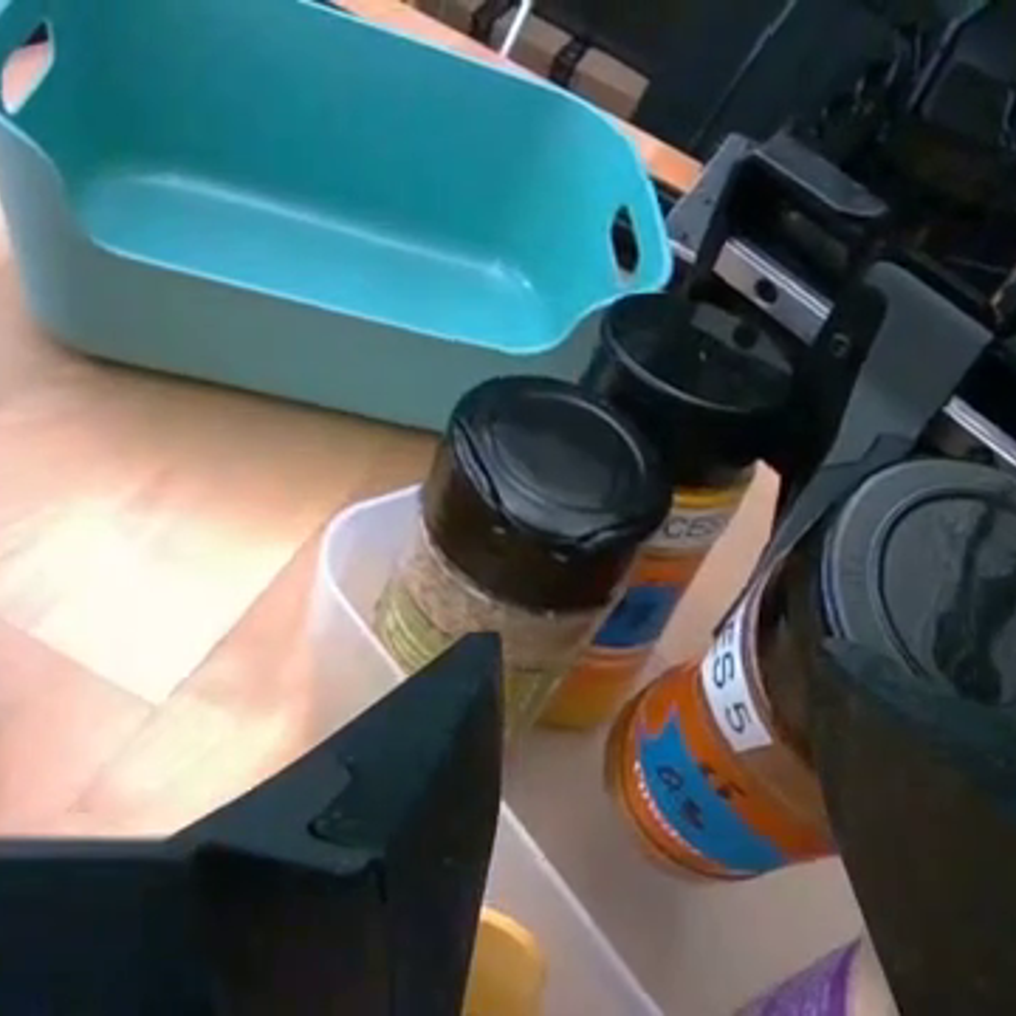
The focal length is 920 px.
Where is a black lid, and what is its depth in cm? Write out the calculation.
Pixel: (548, 489)
Edges: (446, 431), (634, 556)
Span in the image = √((634 - 446)² + (556 - 431)²) = 226 px
True span ≈ 4.1 cm
Depth = focal length · true span / span in the image = 920 · 4.1 / 226 = 16.7 cm
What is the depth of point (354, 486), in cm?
29.1
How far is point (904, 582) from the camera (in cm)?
12.2
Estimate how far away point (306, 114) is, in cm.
35.9
